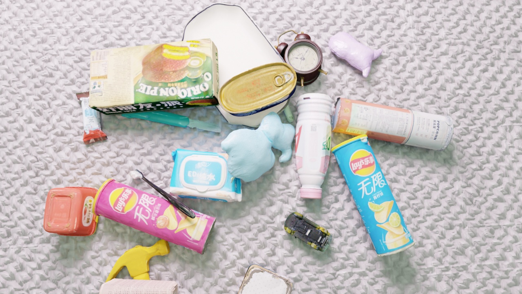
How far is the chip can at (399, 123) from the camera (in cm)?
72.2
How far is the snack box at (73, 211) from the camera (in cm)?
67.5
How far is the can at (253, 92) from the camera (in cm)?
69.4
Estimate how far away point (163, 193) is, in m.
0.67
